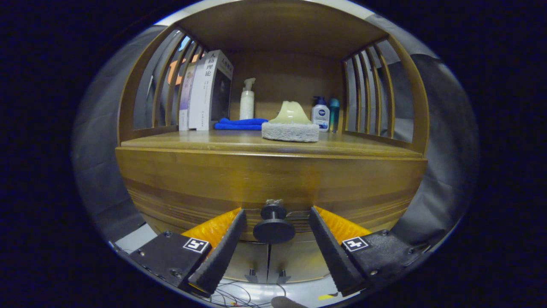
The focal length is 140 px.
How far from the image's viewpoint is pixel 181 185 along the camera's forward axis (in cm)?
12.5

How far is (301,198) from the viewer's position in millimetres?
135

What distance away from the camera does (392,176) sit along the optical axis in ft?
0.445

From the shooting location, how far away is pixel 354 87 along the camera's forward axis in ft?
1.173

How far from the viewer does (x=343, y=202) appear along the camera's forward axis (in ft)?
0.463

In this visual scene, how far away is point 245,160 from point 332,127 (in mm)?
417

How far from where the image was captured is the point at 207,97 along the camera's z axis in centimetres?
27.6

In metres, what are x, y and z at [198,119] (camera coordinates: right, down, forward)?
(-0.197, -0.105, 0.292)

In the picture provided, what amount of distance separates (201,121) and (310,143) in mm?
280

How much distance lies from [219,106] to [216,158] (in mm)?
304

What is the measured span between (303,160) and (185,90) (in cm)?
37.1

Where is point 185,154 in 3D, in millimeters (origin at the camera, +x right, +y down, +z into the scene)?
(-92, -2, 116)

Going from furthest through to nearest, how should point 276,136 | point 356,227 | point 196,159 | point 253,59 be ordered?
point 253,59 → point 276,136 → point 196,159 → point 356,227

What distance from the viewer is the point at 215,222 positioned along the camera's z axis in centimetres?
10.2

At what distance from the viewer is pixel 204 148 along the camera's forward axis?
12.0 centimetres

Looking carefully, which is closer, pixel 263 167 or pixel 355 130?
pixel 263 167

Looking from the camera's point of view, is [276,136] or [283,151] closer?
[283,151]

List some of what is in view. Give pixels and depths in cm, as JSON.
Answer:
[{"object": "white pump bottle", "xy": [246, 101], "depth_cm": 38.9}, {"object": "folded blue cloth", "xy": [239, 122], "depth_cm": 32.1}, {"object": "black round knob", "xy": [273, 224], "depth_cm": 10.3}, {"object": "countertop stand upright books", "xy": [209, 92], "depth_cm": 27.2}]
